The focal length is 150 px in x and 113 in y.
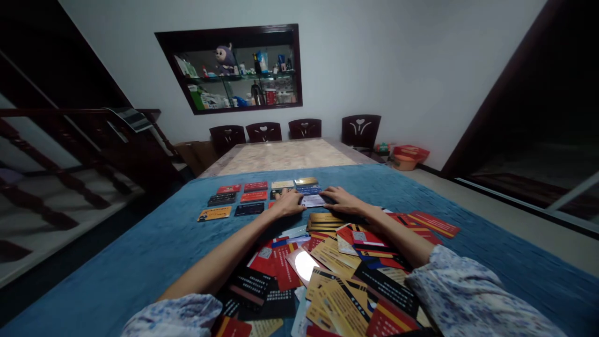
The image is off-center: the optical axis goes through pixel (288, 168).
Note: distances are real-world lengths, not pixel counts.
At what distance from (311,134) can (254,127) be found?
71.8 centimetres

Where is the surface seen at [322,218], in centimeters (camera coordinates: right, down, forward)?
(9.0, 17.5, 38.9)

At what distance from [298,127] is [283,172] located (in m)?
1.367

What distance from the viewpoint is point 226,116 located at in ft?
6.078

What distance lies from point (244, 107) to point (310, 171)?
5.497 ft

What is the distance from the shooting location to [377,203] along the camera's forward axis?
0.438 meters

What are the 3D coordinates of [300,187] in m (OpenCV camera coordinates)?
(0.045, 0.092, 0.544)

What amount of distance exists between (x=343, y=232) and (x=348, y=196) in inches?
4.40

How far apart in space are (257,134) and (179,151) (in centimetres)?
117.6

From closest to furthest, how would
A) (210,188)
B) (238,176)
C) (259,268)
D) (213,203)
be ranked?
(259,268)
(213,203)
(210,188)
(238,176)

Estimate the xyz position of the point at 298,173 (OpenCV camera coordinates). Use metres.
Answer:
(0.043, 0.026, 0.682)

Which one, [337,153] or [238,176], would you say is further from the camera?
[337,153]

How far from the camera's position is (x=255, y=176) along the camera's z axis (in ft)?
2.249

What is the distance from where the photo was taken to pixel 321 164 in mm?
767

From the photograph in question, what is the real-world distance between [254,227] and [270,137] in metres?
1.722

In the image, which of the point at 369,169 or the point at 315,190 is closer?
the point at 315,190

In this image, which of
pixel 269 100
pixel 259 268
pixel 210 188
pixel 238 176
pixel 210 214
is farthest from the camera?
pixel 269 100

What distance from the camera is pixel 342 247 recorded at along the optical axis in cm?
29.6

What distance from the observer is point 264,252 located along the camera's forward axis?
307 mm

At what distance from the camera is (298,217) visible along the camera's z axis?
410 millimetres

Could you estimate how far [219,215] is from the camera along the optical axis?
437 millimetres

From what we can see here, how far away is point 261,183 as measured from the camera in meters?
0.578
